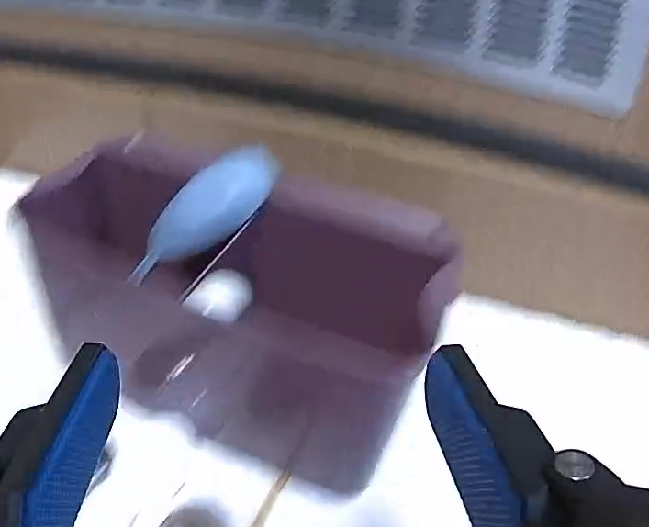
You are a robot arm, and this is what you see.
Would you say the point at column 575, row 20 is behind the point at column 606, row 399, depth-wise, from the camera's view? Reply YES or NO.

NO

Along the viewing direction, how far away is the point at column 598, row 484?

approximately 75 mm

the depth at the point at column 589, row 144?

approximately 282 mm

